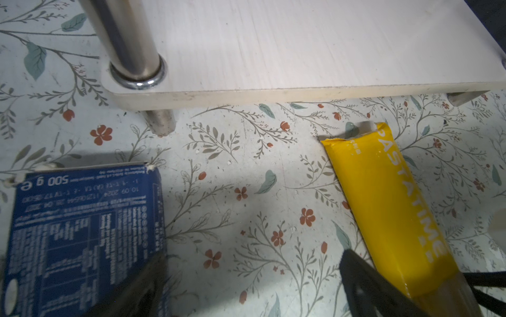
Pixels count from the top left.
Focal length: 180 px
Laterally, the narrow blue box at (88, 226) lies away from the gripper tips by 0.09 m to the left.
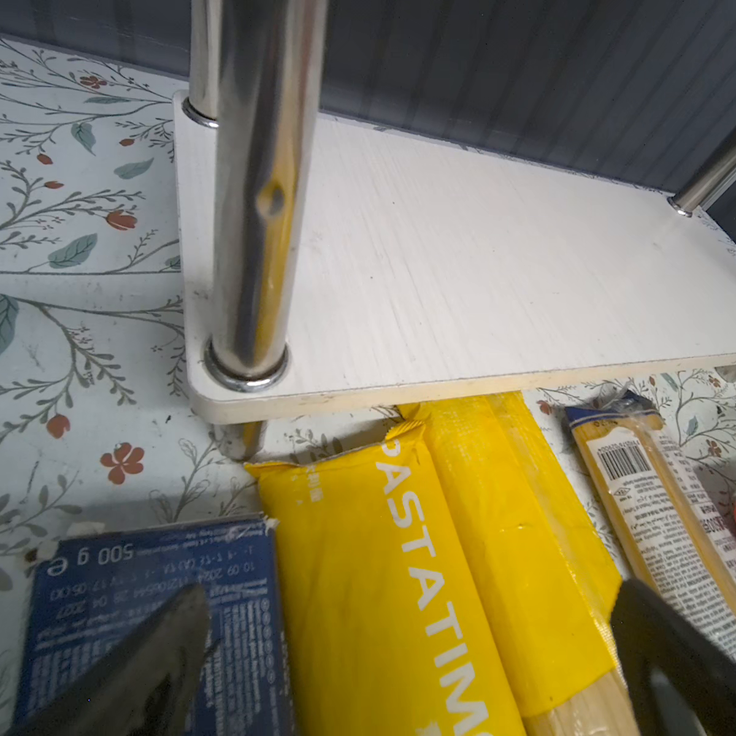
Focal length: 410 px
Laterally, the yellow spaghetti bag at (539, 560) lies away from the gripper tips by 0.06 m to the right.
